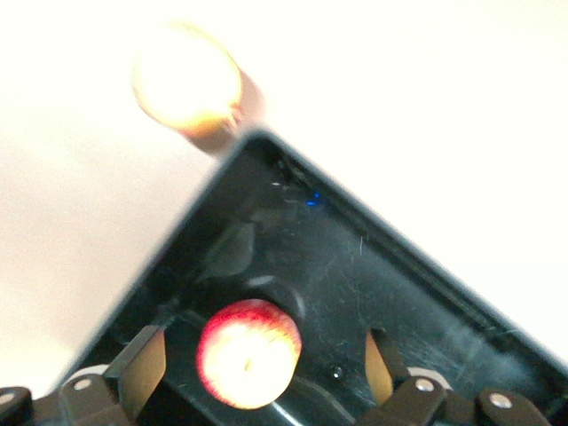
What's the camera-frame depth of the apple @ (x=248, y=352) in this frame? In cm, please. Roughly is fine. 23
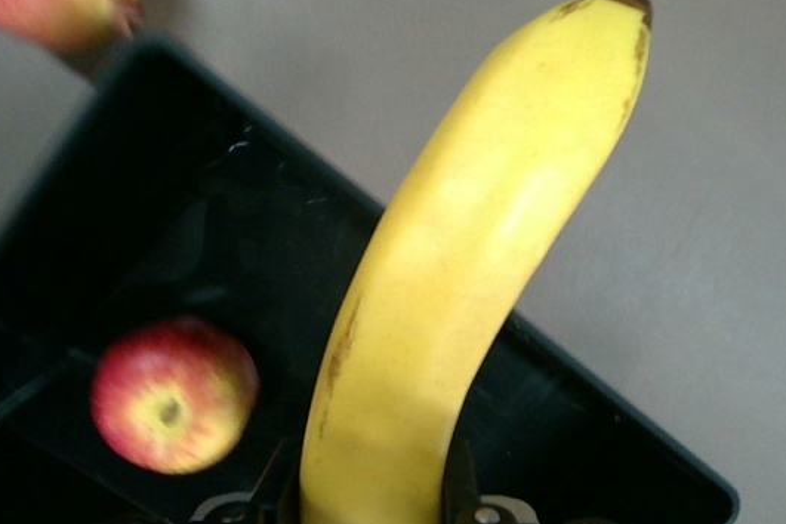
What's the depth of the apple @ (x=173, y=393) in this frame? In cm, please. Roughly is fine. 25
